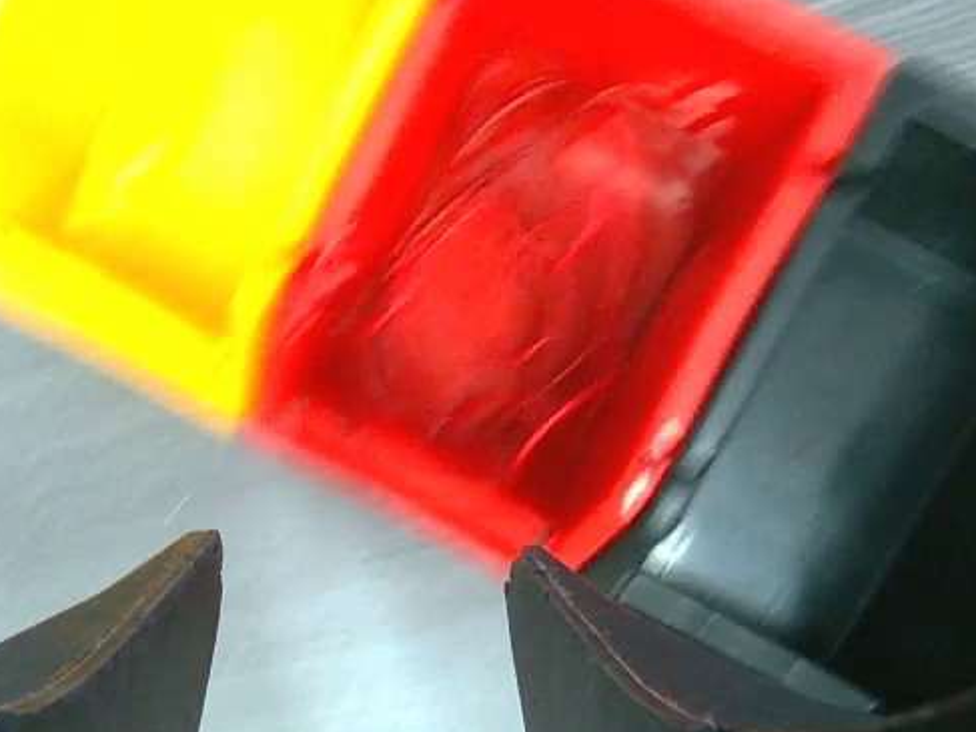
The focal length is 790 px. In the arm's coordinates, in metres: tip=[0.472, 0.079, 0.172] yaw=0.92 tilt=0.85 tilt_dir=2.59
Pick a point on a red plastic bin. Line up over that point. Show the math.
Red plastic bin: pixel (806, 79)
Spot straight below the gripper: (405, 508)
Offset right in the picture ~ 0.115 m
Offset up in the picture ~ 0.126 m
Picture right, in the arm's axes = (cos(yaw), sin(yaw)) = (cos(0.92), sin(0.92)) = (0.606, 0.796)
Picture up, in the arm's axes = (-sin(yaw), cos(yaw)) = (-0.796, 0.606)
Move = offset right * picture right + offset up * picture up = 0.115 * (0.606, 0.796) + 0.126 * (-0.796, 0.606) = (-0.031, 0.168) m
Goal = tip + move = (0.472, 0.079) + (-0.031, 0.168) = (0.441, 0.247) m
Distance to move = sqrt((-0.031)**2 + 0.168**2) = 0.171 m
Lined up already (within 0.02 m)? 0.171 >= 0.02, so no
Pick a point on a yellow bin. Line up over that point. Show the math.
Yellow bin: pixel (121, 153)
Spot straight below the gripper: (405, 508)
Offset right in the picture ~ -0.114 m
Offset up in the picture ~ 0.135 m
Picture right, in the arm's axes = (cos(yaw), sin(yaw)) = (cos(0.92), sin(0.92)) = (0.606, 0.796)
Picture up, in the arm's axes = (-sin(yaw), cos(yaw)) = (-0.796, 0.606)
Move = offset right * picture right + offset up * picture up = -0.114 * (0.606, 0.796) + 0.135 * (-0.796, 0.606) = (-0.177, -0.009) m
Goal = tip + move = (0.472, 0.079) + (-0.177, -0.009) = (0.295, 0.070) m
Distance to move = sqrt((-0.177)**2 + (-0.009)**2) = 0.177 m
Lined up already (within 0.02 m)? 0.177 >= 0.02, so no
